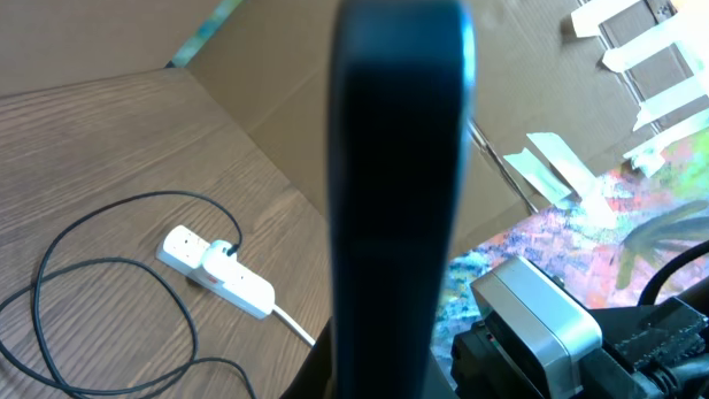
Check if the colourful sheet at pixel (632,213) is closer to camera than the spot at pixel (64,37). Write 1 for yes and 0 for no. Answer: 0
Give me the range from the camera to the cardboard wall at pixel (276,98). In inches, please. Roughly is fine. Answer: 35 inches.
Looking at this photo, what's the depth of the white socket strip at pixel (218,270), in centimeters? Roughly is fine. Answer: 55 centimeters.
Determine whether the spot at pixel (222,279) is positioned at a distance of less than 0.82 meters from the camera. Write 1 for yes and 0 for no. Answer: 1
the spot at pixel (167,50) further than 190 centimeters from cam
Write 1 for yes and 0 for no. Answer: 0
